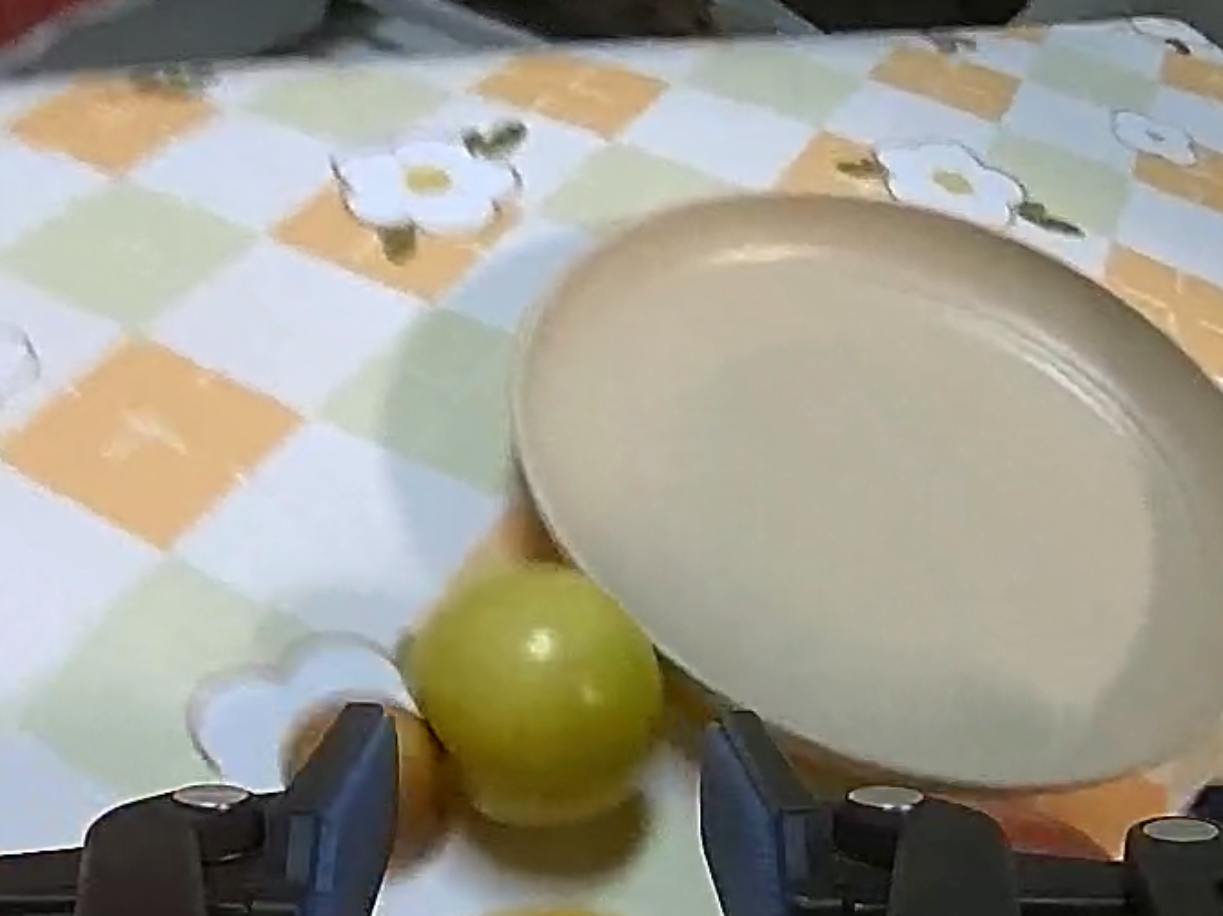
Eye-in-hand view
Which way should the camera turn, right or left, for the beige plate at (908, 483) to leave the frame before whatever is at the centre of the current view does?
left
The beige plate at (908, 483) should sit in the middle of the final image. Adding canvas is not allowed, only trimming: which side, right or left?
left
